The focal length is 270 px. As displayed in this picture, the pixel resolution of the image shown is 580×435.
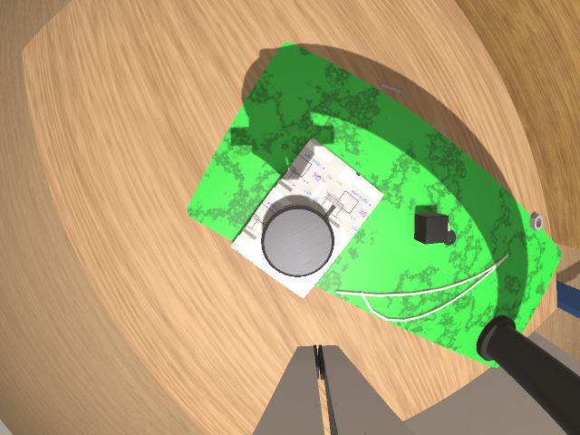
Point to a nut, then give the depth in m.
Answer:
(536,222), 0.342 m

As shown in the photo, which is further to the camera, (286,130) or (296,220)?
(286,130)

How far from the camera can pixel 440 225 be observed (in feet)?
1.047

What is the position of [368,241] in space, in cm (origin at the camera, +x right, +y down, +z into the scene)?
(10.5, 3.2, 35.7)

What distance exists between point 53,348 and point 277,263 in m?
1.750

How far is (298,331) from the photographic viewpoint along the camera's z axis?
0.374 m

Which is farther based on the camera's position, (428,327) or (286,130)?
(428,327)

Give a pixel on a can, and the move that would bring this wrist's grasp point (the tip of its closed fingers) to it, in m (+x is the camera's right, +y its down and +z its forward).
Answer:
(297,240), offset (-0.004, -0.035, 0.194)

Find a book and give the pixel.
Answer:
[319,191]

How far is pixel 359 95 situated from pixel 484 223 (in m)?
0.274

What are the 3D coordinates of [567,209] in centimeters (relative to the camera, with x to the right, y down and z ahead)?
(75.8, -2.1, 47.3)

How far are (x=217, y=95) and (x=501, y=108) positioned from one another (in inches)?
17.69

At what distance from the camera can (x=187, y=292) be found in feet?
1.204

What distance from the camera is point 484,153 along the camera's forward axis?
1.128 feet

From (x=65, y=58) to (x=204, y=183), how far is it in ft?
1.260

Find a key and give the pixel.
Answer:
(450, 236)

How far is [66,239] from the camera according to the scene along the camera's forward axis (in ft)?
3.242

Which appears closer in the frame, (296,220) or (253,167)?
(296,220)

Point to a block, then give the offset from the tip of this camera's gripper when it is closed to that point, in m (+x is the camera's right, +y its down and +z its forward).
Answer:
[430,227], offset (0.168, -0.048, 0.204)

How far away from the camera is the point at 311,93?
334 mm

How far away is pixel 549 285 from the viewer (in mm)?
373

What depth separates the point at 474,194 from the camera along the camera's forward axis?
13.78 inches
